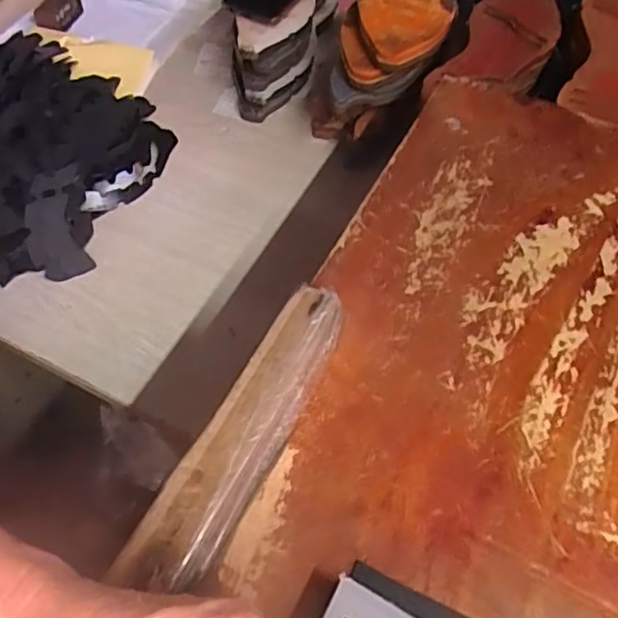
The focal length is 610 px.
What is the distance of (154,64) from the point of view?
83.2 centimetres

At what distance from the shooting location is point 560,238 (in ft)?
1.50

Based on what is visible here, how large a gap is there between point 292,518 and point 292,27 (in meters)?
0.58

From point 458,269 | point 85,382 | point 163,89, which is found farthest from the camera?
point 163,89

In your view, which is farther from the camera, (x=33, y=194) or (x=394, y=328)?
(x=33, y=194)

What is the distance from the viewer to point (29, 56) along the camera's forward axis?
68.4cm

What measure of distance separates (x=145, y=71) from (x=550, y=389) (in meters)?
0.66

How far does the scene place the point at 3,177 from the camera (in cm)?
62.3

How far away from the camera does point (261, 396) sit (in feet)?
1.21

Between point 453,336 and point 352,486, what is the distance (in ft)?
0.40

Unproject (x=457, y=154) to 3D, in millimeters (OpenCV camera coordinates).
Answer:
(121, -127, 497)

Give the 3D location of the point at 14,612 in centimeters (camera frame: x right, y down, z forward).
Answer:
(-10.2, 10.4, 21.7)

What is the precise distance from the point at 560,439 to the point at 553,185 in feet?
0.68

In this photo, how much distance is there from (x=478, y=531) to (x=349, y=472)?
77mm

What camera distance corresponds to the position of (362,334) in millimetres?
415

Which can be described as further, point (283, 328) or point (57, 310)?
point (57, 310)

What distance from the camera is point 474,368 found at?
0.40 metres

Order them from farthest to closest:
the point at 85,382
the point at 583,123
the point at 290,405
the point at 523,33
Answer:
1. the point at 523,33
2. the point at 85,382
3. the point at 583,123
4. the point at 290,405

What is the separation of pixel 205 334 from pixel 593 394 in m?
0.37

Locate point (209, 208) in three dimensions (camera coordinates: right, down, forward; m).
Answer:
(-0.118, -0.119, 0.717)

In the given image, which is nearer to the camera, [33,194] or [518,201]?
[518,201]

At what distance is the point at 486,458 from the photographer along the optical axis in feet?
1.23

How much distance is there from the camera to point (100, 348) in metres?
0.61
